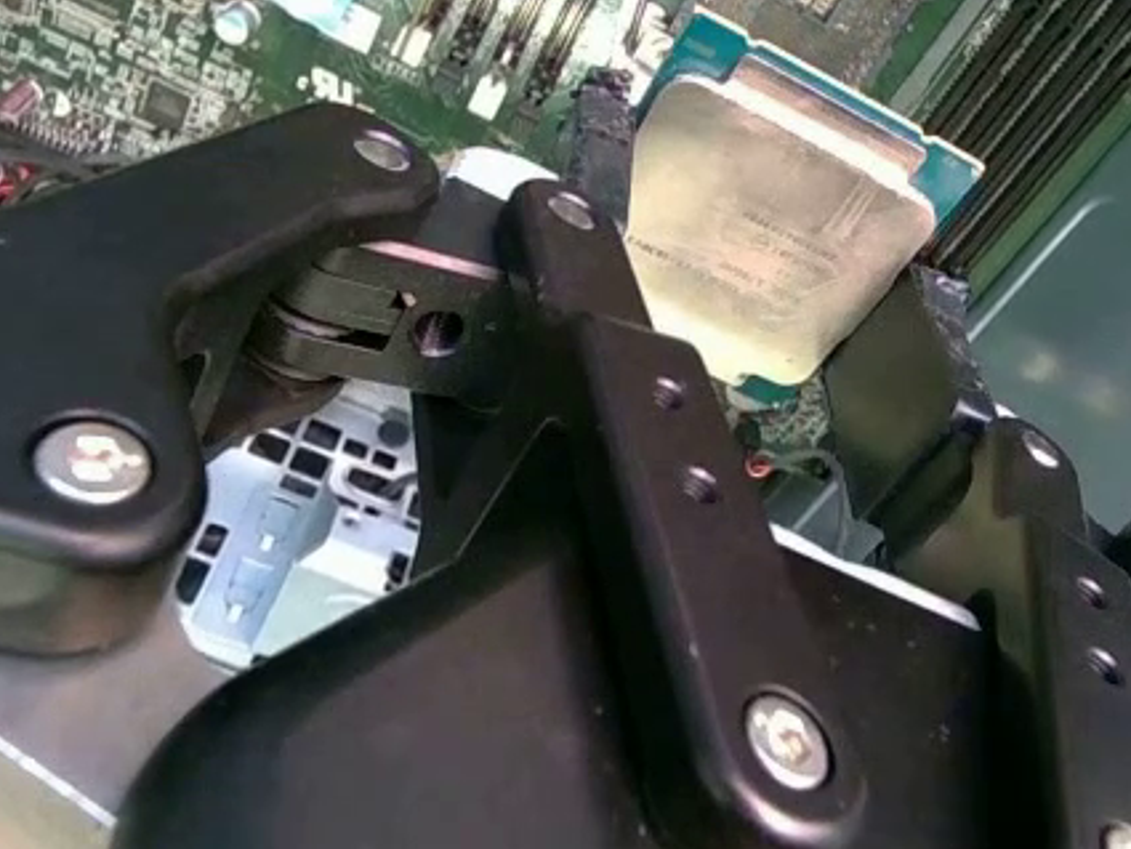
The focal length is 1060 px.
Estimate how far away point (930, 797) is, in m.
0.07
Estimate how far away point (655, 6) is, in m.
0.25
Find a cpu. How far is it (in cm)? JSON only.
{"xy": [786, 214], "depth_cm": 15.1}
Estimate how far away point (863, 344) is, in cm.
15.8
